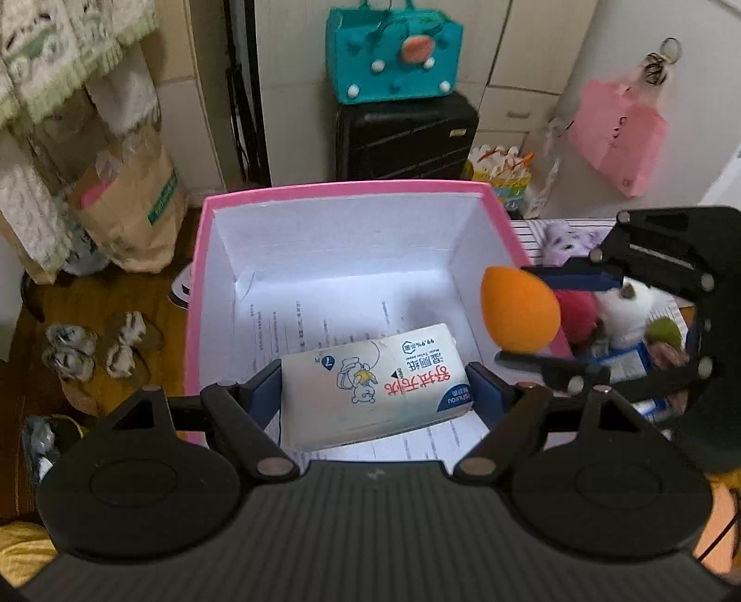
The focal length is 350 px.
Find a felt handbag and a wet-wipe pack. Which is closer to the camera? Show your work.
Felt handbag: pixel (394, 50), depth: about 61.1 cm
Wet-wipe pack: pixel (374, 384), depth: about 13.6 cm
Comparison: 13.6 < 61.1
Closer to the camera: wet-wipe pack
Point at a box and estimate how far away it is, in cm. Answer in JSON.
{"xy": [203, 278], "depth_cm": 18.5}
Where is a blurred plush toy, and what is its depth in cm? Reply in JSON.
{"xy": [622, 307], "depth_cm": 27.3}
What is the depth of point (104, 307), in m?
0.91
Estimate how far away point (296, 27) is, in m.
0.64
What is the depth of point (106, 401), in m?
0.77
